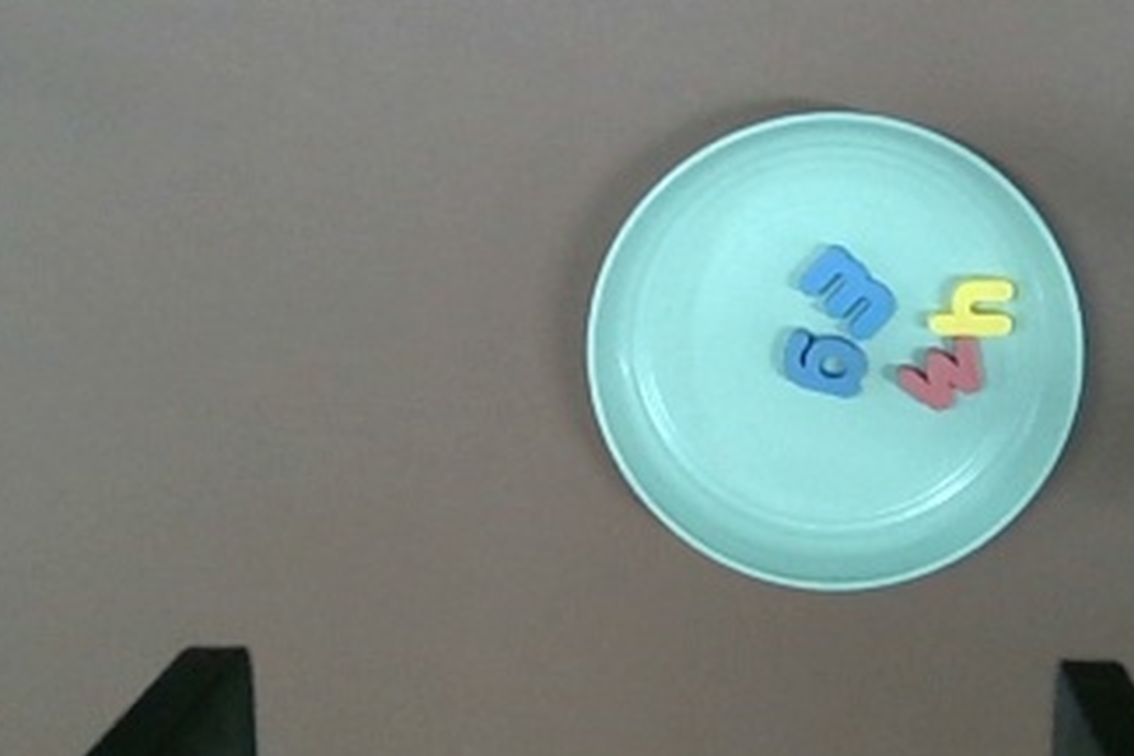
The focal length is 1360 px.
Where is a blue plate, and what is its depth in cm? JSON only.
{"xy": [768, 425], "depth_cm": 57.6}
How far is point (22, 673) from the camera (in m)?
0.61
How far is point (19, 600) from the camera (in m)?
0.61
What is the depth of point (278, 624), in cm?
60.6
